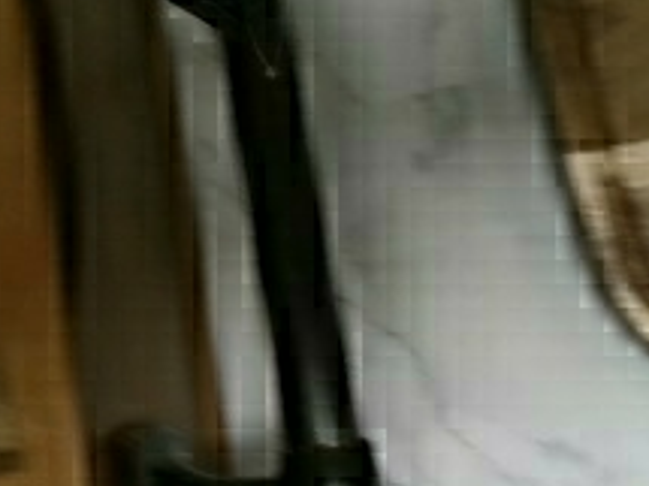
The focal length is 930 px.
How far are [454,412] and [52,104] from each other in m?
0.17

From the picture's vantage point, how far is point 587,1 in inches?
12.33

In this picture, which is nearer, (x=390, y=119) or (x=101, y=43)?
(x=101, y=43)

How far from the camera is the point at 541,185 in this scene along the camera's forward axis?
321 millimetres

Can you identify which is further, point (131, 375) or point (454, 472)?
point (454, 472)

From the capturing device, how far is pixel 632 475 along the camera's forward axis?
0.996 feet

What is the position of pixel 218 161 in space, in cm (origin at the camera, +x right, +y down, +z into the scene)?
(-3.9, -3.0, 33.9)

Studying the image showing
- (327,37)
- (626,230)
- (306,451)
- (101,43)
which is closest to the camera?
(306,451)

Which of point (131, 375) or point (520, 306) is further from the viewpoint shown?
point (520, 306)

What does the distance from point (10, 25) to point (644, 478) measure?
0.767 feet

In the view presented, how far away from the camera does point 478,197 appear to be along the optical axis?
0.32 m

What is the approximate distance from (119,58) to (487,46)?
0.13 metres

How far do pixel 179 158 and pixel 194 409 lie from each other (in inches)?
3.63

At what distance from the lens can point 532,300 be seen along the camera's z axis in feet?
1.04

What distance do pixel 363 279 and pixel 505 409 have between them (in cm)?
6.5

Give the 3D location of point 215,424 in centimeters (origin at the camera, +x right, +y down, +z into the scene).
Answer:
(-3.7, 6.1, 31.5)

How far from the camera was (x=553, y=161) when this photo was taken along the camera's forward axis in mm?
321

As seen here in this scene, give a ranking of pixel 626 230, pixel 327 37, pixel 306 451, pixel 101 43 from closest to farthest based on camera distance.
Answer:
1. pixel 306 451
2. pixel 101 43
3. pixel 626 230
4. pixel 327 37

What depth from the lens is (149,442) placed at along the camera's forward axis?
0.24 m

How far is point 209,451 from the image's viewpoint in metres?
0.30

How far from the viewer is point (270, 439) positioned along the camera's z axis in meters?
0.32

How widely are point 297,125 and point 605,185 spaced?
0.11 meters

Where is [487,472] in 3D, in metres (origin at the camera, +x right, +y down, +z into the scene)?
(0.054, 0.076, 0.311)
